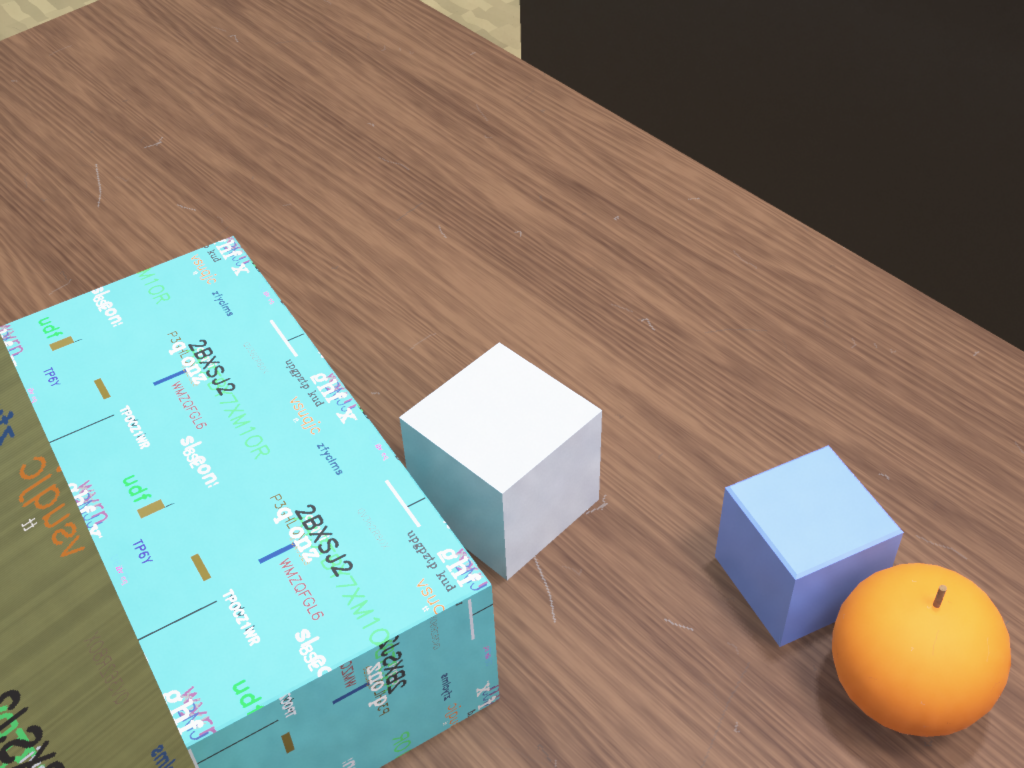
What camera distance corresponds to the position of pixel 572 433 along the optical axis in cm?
48.6

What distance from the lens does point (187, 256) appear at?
0.53m

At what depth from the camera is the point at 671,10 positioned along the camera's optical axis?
3.226 ft

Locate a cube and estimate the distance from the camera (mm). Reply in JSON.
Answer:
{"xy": [505, 457], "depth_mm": 479}

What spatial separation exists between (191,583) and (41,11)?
77.55 inches

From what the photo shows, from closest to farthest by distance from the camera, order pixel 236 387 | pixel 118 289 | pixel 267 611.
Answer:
pixel 267 611 < pixel 236 387 < pixel 118 289

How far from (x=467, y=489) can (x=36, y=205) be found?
13.35 inches

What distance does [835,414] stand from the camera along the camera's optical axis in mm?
564

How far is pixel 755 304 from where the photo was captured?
614 millimetres

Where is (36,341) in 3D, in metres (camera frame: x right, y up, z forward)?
(-0.188, 0.017, 0.501)

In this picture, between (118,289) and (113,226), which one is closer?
(118,289)

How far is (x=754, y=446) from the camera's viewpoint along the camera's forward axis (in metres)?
0.55

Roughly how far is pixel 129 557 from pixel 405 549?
9.3cm

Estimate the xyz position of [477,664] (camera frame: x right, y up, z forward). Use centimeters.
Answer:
(-1.2, -9.9, 44.5)

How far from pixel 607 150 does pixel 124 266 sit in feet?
0.88

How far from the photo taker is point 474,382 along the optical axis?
0.51 meters

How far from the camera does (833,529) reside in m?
0.46

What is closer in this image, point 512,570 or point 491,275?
point 512,570
